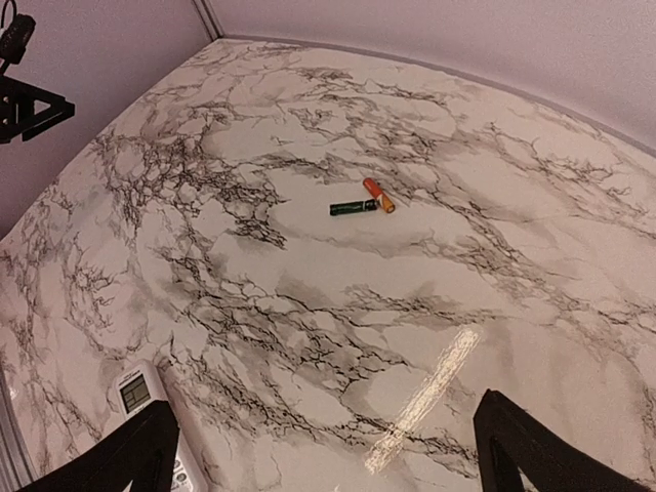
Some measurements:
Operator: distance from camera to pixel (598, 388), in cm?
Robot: I'd estimate 18.7 cm.
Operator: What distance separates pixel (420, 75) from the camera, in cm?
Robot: I'd estimate 42.4 cm.
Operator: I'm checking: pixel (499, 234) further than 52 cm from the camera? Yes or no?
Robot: No.
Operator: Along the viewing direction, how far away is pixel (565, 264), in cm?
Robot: 24.4 cm or so.
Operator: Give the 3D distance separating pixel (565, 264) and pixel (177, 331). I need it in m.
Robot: Best guess: 0.346 m.
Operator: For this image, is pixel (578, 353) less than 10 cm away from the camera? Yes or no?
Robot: No.
